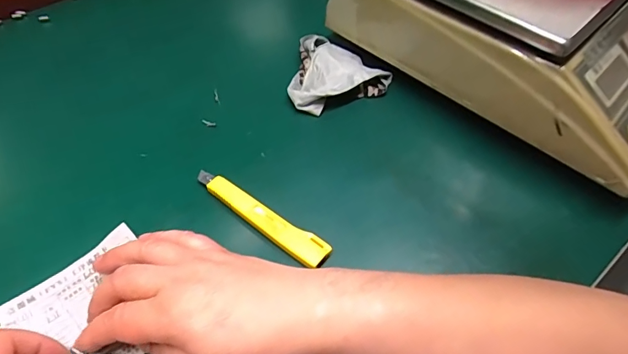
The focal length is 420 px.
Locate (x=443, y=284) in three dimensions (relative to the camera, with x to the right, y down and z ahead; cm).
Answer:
(7.6, 6.3, 24.8)

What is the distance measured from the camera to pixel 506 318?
0.229 m

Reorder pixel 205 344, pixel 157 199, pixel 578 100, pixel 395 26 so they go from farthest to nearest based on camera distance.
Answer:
pixel 395 26, pixel 157 199, pixel 578 100, pixel 205 344

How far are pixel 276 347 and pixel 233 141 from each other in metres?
0.206

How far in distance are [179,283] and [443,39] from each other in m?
0.282

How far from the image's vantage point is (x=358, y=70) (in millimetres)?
422

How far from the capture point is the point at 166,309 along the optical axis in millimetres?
233

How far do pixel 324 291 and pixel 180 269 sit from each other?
0.087 m

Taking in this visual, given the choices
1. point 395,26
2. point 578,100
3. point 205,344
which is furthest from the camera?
point 395,26

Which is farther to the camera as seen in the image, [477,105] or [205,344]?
[477,105]

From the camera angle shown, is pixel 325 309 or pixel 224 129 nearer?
pixel 325 309

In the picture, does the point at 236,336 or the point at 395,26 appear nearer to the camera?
the point at 236,336

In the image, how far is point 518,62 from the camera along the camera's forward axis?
324mm

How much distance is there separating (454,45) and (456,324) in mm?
230

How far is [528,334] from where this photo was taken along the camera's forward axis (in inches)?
8.81

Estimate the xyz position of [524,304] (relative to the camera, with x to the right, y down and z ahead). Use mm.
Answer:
(117, 71, 236)

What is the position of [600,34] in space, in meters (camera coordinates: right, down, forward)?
(0.237, -0.118, 0.350)

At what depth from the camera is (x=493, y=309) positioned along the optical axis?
0.234 m

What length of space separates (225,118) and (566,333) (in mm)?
313

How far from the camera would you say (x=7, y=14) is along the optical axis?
498mm

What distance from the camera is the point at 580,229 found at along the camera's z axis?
0.355 meters

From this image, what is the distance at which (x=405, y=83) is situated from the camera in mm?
422

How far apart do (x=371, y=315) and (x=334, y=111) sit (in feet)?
0.758
